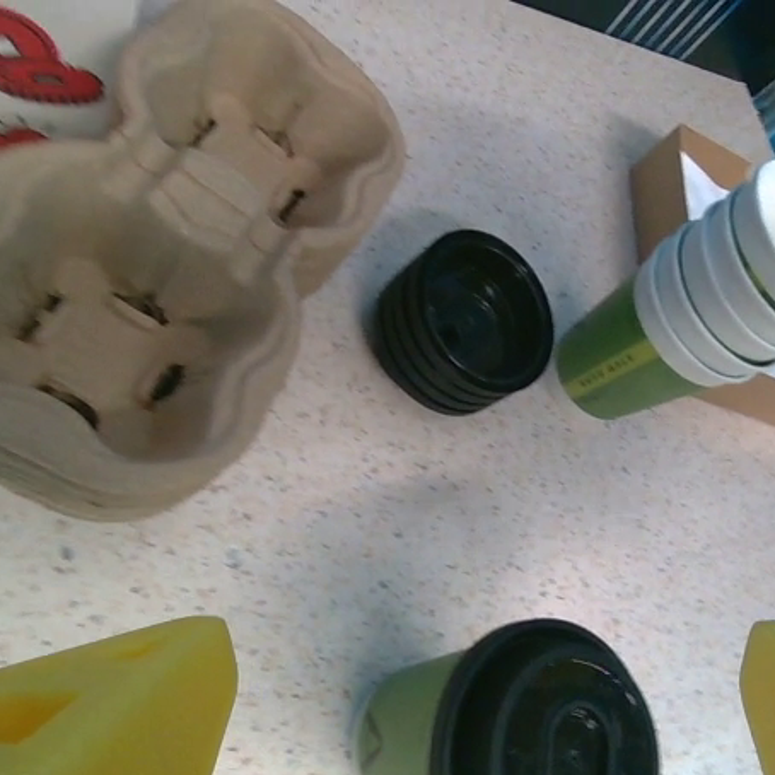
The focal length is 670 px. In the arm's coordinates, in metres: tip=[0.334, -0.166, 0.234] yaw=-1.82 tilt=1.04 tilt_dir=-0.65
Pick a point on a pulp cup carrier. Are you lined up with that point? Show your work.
Pulp cup carrier: at (120, 325)
Going straight down, the gripper lands at: (181, 695)
Gap right in the picture ≈ -0.056 m
Gap up in the picture ≈ 0.121 m
Picture right, in the arm's axes = (cos(yaw), sin(yaw)) = (cos(-1.82), sin(-1.82)) = (-0.247, -0.969)
Picture up, in the arm's axes = (-sin(yaw), cos(yaw)) = (0.969, -0.247)
Move = gap right × picture right + gap up × picture up = -0.056 × (-0.247, -0.969) + 0.121 × (0.969, -0.247) = (0.131, 0.024) m
New position = tip + move = (0.334, -0.166) + (0.131, 0.024) = (0.465, -0.142) m
Length of the move = √(0.131² + 0.024²) = 0.133 m
Lined up (within 0.02 m)? 0.133 ≥ 0.02, so no
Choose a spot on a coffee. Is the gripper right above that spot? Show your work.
Coffee: at (521, 731)
Going straight down, the gripper lands at: (181, 695)
Gap right in the picture ≈ 0.079 m
Gap up in the picture ≈ -0.011 m
Picture right, in the arm's axes = (cos(yaw), sin(yaw)) = (cos(-1.82), sin(-1.82)) = (-0.247, -0.969)
Picture up, in the arm's axes = (-sin(yaw), cos(yaw)) = (0.969, -0.247)
Move = gap right × picture right + gap up × picture up = 0.079 × (-0.247, -0.969) + (-0.011) × (0.969, -0.247) = (-0.030, -0.074) m
New position = tip + move = (0.334, -0.166) + (-0.030, -0.074) = (0.304, -0.240) m
Length of the move = √((-0.030)² + (-0.074)²) = 0.080 m
Lined up (within 0.02 m)? 0.080 ≥ 0.02, so no
